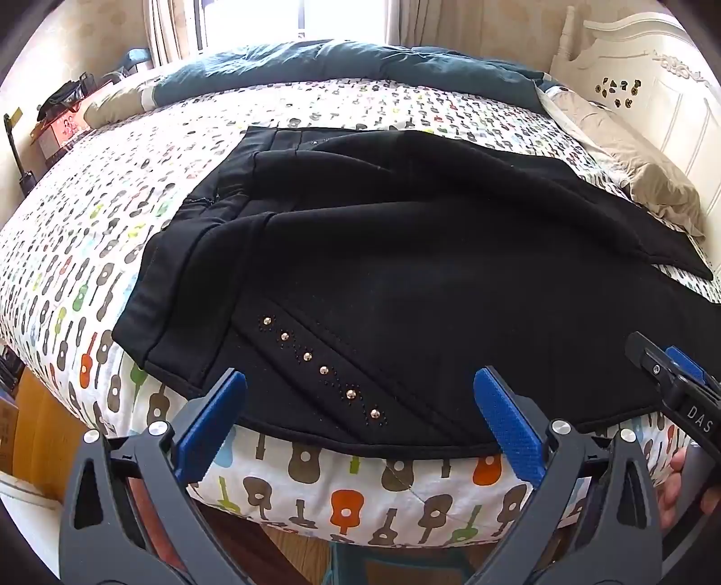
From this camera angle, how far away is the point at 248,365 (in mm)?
143

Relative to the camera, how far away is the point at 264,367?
143 mm

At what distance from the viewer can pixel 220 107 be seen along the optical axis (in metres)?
0.45

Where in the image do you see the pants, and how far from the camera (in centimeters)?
[406,279], 17.2 centimeters

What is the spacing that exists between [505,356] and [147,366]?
0.22 meters

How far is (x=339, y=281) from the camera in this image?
0.17 m

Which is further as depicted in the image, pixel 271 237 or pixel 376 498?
pixel 271 237

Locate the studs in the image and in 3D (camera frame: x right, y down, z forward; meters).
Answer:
(323, 370), at (-0.019, 0.042, 0.141)

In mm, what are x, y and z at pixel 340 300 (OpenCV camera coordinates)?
(-11, 5, 163)

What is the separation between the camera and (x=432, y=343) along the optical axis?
0.15 metres

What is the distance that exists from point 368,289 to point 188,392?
12.5cm

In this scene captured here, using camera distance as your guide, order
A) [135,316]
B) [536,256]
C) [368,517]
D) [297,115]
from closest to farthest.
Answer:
[368,517], [135,316], [536,256], [297,115]

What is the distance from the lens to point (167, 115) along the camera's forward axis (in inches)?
18.69

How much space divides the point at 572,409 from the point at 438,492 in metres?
0.10

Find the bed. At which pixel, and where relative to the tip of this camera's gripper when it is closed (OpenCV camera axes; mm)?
[343,500], offset (-9, 75, -16)

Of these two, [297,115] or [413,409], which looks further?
[297,115]

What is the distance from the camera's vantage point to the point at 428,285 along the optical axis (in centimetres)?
17.0

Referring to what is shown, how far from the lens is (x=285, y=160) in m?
0.21

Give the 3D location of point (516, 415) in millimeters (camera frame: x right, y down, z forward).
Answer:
(51, 41, 74)
